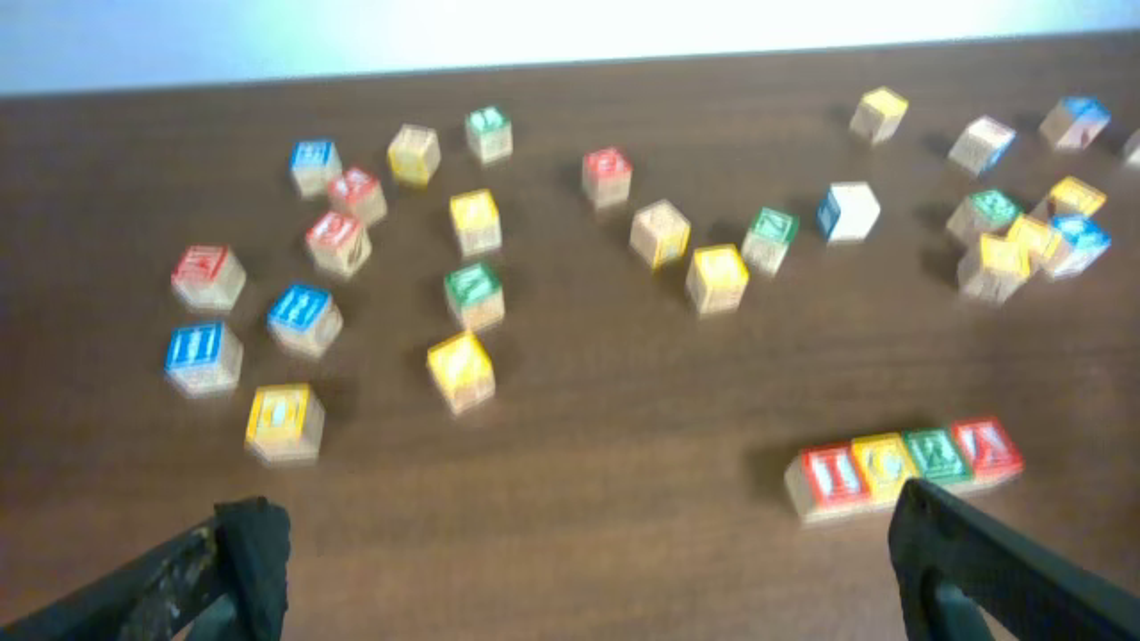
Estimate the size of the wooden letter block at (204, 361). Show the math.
True size: about 4.4 cm
Edges: (204, 324), (204, 394)
Size in the image = 394 - 324 = 70 px
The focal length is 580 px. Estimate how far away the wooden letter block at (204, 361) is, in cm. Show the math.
Distance from the camera = focal length * true size / size in the image = 580 * 4.4 / 70 = 36.5 cm
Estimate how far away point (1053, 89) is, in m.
0.588
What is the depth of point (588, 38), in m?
0.592
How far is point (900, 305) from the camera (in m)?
0.419
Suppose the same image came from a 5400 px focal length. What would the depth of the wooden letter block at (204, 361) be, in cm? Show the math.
Distance from the camera = focal length * true size / size in the image = 5400 * 4.4 / 70 = 339.4 cm
